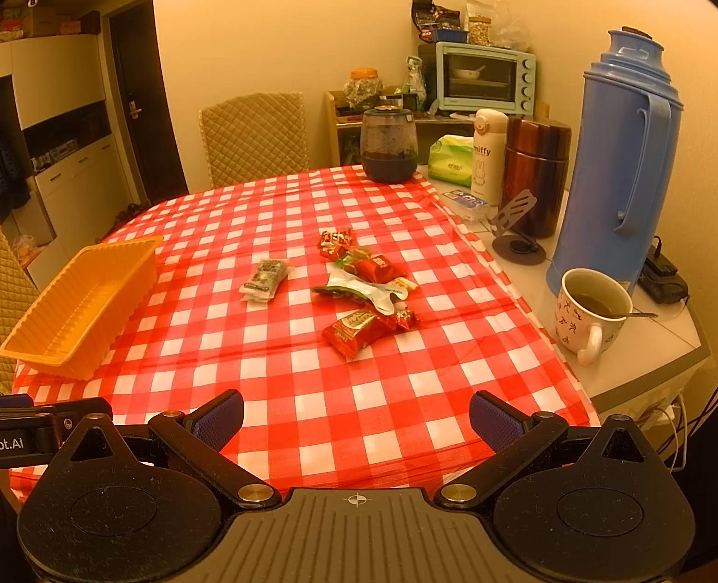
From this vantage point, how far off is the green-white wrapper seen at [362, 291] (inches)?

15.7 inches.

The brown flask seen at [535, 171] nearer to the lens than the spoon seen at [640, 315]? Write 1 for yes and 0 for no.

0

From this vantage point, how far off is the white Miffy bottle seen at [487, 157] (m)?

0.579 metres.

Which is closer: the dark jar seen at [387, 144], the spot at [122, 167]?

The dark jar seen at [387, 144].

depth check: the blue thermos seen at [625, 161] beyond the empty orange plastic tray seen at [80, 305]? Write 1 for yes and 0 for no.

0

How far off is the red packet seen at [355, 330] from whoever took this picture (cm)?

34.6 centimetres.

